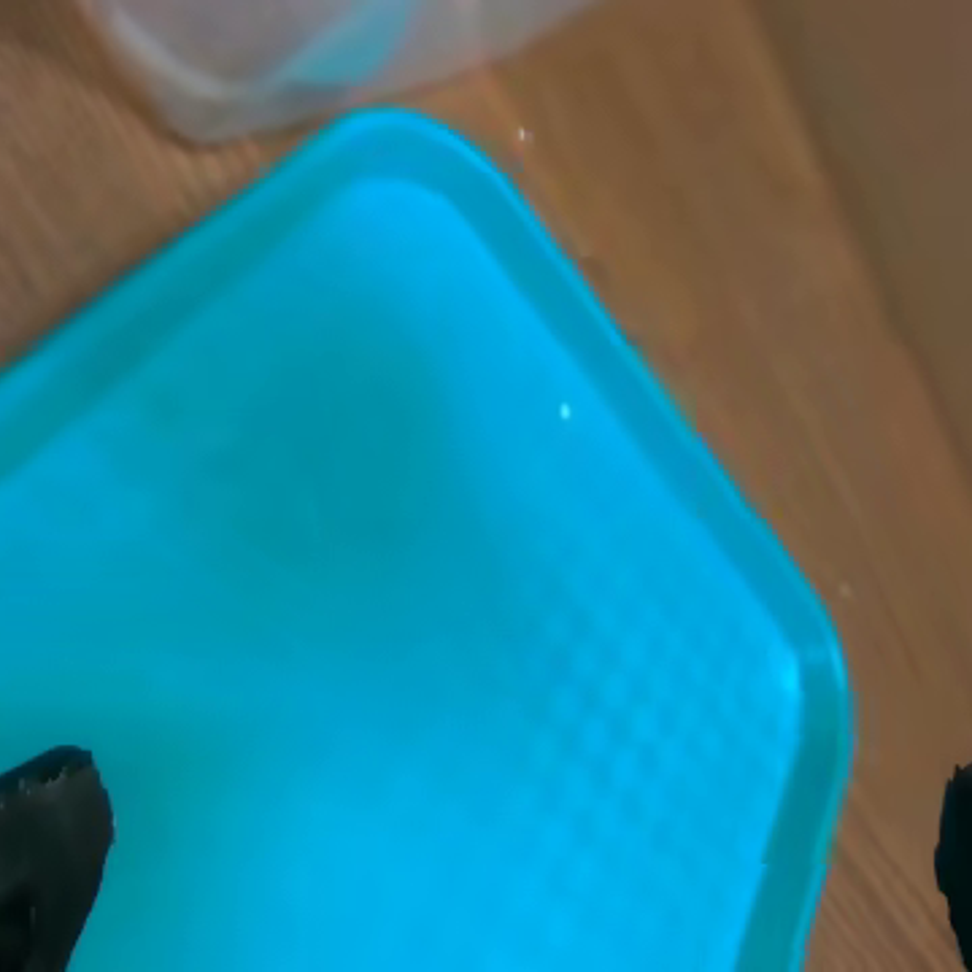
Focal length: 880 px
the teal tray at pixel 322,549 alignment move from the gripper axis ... left: 0.053m, then down: 0.042m
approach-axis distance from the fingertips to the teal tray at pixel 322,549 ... 0.126m
